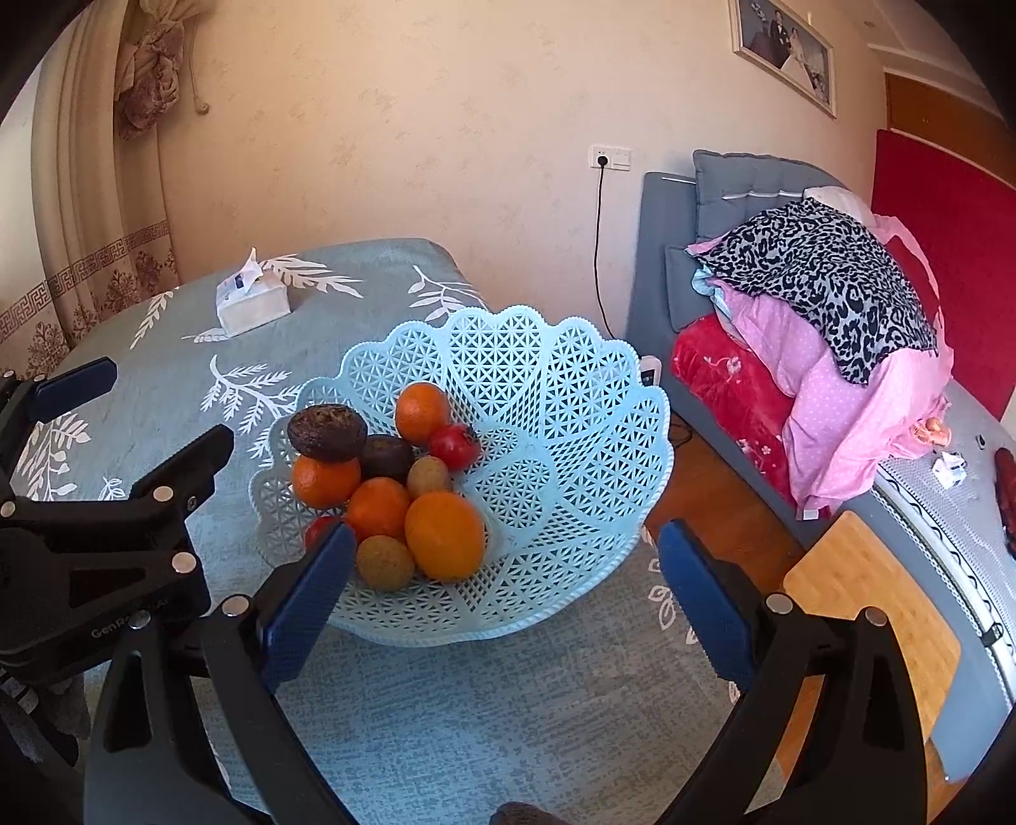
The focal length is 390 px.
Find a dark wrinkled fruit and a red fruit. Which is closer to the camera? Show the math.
Dark wrinkled fruit: at (327, 432), depth: about 17.4 cm
Red fruit: at (454, 446), depth: about 21.7 cm
Depths: 17.4 < 21.7
Closer: dark wrinkled fruit
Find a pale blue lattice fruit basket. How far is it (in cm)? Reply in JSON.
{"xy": [559, 407], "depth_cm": 24.0}
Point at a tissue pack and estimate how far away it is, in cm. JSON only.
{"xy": [251, 299], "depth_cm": 39.0}
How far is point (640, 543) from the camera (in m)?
0.193
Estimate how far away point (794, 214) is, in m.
1.017
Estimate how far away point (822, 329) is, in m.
0.755
